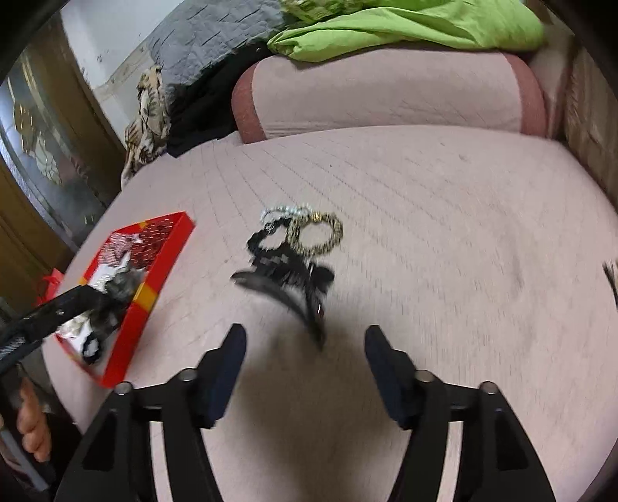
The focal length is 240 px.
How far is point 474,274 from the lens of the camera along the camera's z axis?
165 mm

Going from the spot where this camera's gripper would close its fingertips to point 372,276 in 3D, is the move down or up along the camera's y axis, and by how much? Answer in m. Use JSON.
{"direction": "up", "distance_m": 0.028}

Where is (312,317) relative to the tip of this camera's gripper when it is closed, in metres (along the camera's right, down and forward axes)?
(0.005, 0.004, 0.057)

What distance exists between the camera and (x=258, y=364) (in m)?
0.173

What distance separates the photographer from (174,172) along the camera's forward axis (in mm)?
527

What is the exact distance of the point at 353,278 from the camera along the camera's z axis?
20.0 cm

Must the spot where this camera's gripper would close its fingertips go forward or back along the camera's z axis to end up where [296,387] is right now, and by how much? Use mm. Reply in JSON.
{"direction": "forward", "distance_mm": 25}

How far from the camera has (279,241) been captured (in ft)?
0.833

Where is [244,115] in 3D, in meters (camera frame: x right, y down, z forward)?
(-0.150, -0.375, 0.491)

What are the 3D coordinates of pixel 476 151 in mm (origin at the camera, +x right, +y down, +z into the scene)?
(269, -180, 268)

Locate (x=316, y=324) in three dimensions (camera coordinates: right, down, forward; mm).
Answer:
(9, 46, 182)

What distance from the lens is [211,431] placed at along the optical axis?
0.140m

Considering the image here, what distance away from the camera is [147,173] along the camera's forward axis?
0.630 meters

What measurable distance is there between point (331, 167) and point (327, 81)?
9.91 inches

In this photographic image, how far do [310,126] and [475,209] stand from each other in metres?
0.407

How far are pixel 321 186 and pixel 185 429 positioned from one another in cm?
29.3

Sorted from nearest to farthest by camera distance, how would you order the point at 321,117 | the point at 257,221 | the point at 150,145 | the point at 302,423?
the point at 302,423 < the point at 257,221 < the point at 321,117 < the point at 150,145

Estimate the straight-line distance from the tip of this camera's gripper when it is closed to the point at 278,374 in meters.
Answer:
0.060

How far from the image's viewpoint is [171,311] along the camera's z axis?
9.16 inches

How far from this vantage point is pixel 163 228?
0.286 m

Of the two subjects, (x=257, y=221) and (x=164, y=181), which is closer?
(x=257, y=221)

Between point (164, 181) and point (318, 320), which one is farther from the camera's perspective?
point (164, 181)

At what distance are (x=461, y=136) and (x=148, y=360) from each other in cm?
56.1

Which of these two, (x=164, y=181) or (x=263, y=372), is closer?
(x=263, y=372)

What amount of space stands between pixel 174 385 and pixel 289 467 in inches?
4.38

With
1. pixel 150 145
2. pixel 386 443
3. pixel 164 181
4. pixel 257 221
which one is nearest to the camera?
pixel 386 443

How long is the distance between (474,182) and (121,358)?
0.466m
